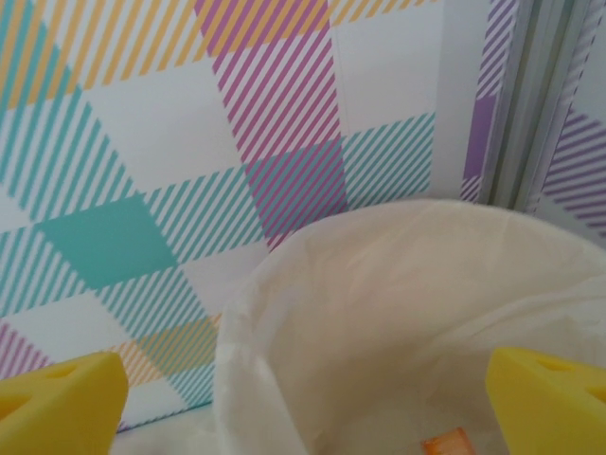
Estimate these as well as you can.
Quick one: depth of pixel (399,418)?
0.428 m.
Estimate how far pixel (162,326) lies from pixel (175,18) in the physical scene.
0.308 m.
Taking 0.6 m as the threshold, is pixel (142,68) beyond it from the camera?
Nope.
